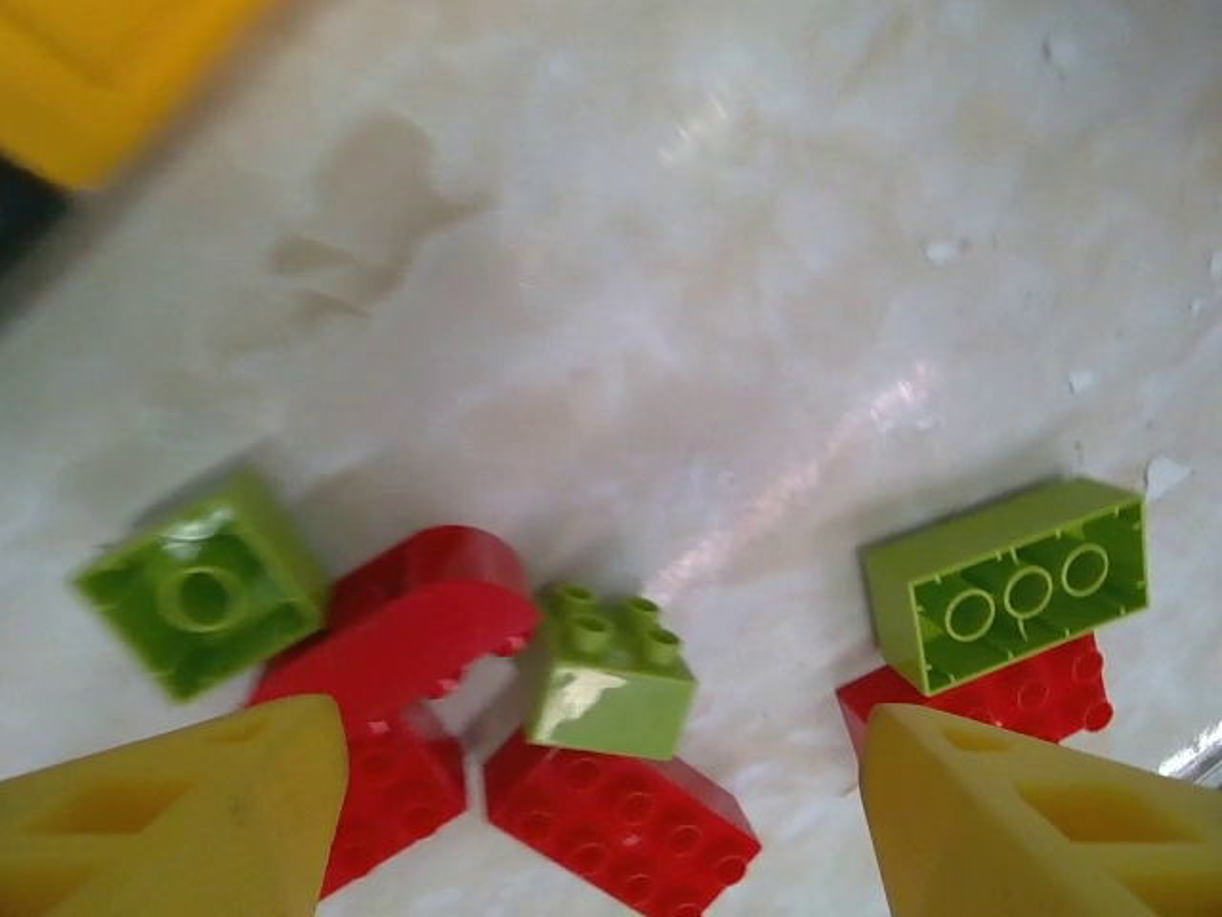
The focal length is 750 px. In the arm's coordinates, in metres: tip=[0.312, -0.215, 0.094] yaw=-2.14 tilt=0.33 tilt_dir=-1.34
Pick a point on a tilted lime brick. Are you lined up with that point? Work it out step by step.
Tilted lime brick: at (608, 669)
Going straight down, the gripper lands at: (530, 558)
Gap right in the image ≈ 0.013 m
Gap up in the image ≈ -0.018 m
Image right, in the arm's axes = (cos(yaw), sin(yaw)) = (cos(-2.14), sin(-2.14)) = (-0.539, -0.842)
Image up, in the arm's axes = (-sin(yaw), cos(yaw)) = (0.842, -0.539)
Move = gap right × image right + gap up × image up = 0.013 × (-0.539, -0.842) + (-0.018) × (0.842, -0.539) = (-0.022, -0.001) m
New position = tip + move = (0.312, -0.215) + (-0.022, -0.001) = (0.290, -0.216) m
Length of the move = √((-0.022)² + (-0.001)²) = 0.022 m
Lined up (within 0.02 m)? 0.022 ≥ 0.02, so no
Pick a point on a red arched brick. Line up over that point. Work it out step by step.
Red arched brick: at (411, 616)
Going straight down, the gripper lands at: (530, 558)
Gap right in the image ≈ -0.024 m
Gap up in the image ≈ -0.003 m
Image right, in the arm's axes = (cos(yaw), sin(yaw)) = (cos(-2.14), sin(-2.14)) = (-0.539, -0.842)
Image up, in the arm's axes = (-sin(yaw), cos(yaw)) = (0.842, -0.539)
Move = gap right × image right + gap up × image up = -0.024 × (-0.539, -0.842) + (-0.003) × (0.842, -0.539) = (0.010, 0.022) m
New position = tip + move = (0.312, -0.215) + (0.010, 0.022) = (0.322, -0.193) m
Length of the move = √(0.010² + 0.022²) = 0.024 m
Lined up already (within 0.02 m)? 0.024 ≥ 0.02, so no
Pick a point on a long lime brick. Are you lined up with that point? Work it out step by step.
Long lime brick: at (1009, 597)
Going straight down, the gripper lands at: (530, 558)
Gap right in the image ≈ 0.114 m
Gap up in the image ≈ -0.016 m
Image right, in the arm's axes = (cos(yaw), sin(yaw)) = (cos(-2.14), sin(-2.14)) = (-0.539, -0.842)
Image up, in the arm's axes = (-sin(yaw), cos(yaw)) = (0.842, -0.539)
Move = gap right × image right + gap up × image up = 0.114 × (-0.539, -0.842) + (-0.016) × (0.842, -0.539) = (-0.075, -0.087) m
New position = tip + move = (0.312, -0.215) + (-0.075, -0.087) = (0.237, -0.302) m
Length of the move = √((-0.075)² + (-0.087)²) = 0.115 m
Lined up (within 0.02 m)? 0.115 ≥ 0.02, so no
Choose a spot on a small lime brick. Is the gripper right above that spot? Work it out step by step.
Small lime brick: at (197, 583)
Going straight down, the gripper lands at: (530, 558)
Gap right in the image ≈ -0.064 m
Gap up in the image ≈ 0.001 m
Image right, in the arm's axes = (cos(yaw), sin(yaw)) = (cos(-2.14), sin(-2.14)) = (-0.539, -0.842)
Image up, in the arm's axes = (-sin(yaw), cos(yaw)) = (0.842, -0.539)
Move = gap right × image right + gap up × image up = -0.064 × (-0.539, -0.842) + 0.001 × (0.842, -0.539) = (0.035, 0.053) m
New position = tip + move = (0.312, -0.215) + (0.035, 0.053) = (0.347, -0.162) m
Length of the move = √(0.035² + 0.053²) = 0.064 m
Lined up (within 0.02 m)? 0.064 ≥ 0.02, so no
